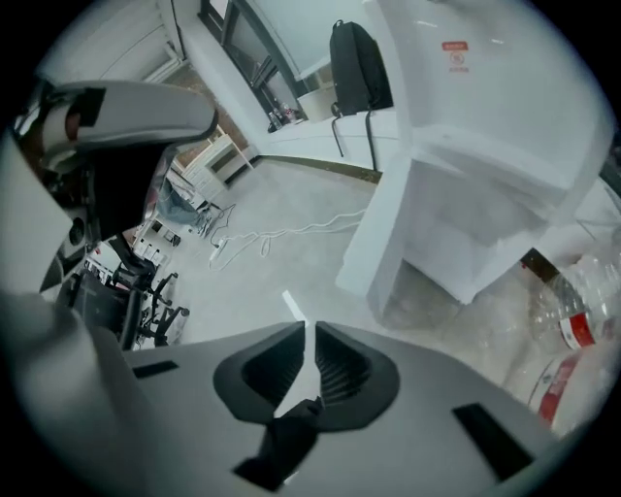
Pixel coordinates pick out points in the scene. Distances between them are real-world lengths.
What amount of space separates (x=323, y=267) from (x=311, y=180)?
2.676ft

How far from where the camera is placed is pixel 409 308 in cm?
42.2

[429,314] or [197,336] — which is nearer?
[429,314]

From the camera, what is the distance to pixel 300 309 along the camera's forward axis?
58.9 centimetres

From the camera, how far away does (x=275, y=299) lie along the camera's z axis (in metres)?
0.665

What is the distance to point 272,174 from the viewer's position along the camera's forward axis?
63.92 inches

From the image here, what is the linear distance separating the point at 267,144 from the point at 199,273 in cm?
182.8

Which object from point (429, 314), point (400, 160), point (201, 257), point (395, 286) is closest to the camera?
point (400, 160)

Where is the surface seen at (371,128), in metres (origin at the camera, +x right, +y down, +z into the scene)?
(0.260, -0.561, 0.534)

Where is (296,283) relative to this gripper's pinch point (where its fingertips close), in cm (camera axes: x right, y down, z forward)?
(-7.9, 10.5, 55.9)

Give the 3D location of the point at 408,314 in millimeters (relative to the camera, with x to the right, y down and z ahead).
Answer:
(310, 216, 414)

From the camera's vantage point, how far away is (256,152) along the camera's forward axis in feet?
7.921

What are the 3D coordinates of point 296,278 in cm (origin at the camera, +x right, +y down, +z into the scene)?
(-8.7, 13.4, 68.1)

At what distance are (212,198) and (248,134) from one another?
1300 millimetres

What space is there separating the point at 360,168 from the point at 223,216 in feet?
5.089

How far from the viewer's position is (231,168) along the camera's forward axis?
236.0 cm

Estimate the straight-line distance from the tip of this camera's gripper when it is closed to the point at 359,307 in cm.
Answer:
45.5

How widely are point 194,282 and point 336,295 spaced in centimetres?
127.9

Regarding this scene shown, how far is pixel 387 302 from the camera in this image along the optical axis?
0.465 m

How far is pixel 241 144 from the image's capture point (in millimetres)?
2200

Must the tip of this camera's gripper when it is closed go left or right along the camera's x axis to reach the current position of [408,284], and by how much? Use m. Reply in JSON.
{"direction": "right", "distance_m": 0.339}

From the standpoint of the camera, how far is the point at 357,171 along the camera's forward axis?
85.8cm

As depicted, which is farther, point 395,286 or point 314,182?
point 314,182

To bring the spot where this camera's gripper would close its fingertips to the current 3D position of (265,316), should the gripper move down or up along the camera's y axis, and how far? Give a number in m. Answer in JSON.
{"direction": "down", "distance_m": 0.262}

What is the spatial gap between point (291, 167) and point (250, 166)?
4.062ft

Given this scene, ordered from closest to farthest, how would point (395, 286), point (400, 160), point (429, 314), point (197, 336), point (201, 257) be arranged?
point (400, 160) → point (429, 314) → point (395, 286) → point (197, 336) → point (201, 257)
